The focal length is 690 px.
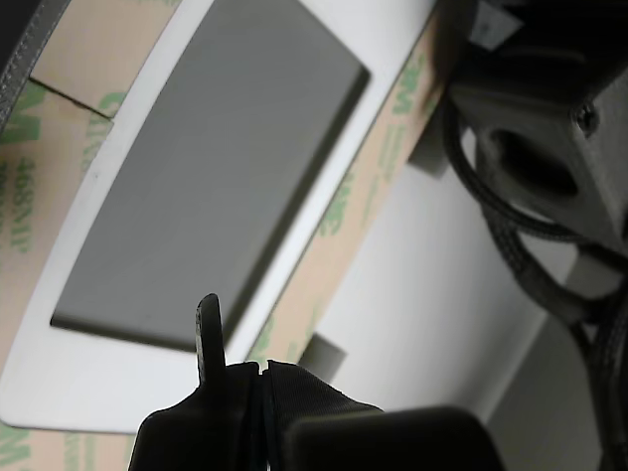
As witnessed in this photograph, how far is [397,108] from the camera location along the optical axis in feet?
0.788

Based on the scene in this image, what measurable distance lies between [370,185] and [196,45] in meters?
0.105

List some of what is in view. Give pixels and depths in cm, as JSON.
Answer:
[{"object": "long strip", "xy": [339, 211], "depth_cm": 24.0}]

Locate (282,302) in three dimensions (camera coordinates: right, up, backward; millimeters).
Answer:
(-10, -22, -230)

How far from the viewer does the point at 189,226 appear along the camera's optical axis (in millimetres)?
186

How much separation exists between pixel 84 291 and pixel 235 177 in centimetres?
5.5

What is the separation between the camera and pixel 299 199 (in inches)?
8.66

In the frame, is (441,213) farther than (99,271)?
Yes

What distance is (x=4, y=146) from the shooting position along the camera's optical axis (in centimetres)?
12.9

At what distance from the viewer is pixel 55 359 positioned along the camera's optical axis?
0.518ft

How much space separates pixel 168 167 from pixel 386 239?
0.132 metres

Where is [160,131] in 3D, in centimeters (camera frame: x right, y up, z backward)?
(-3.8, 2.6, -16.4)

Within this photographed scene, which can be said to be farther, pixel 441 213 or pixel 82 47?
pixel 441 213

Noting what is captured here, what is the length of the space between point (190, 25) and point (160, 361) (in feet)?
0.310

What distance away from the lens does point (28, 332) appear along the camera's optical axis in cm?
14.9

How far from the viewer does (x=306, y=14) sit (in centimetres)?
18.5

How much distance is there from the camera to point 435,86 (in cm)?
25.3

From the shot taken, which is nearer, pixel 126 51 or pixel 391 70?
pixel 126 51
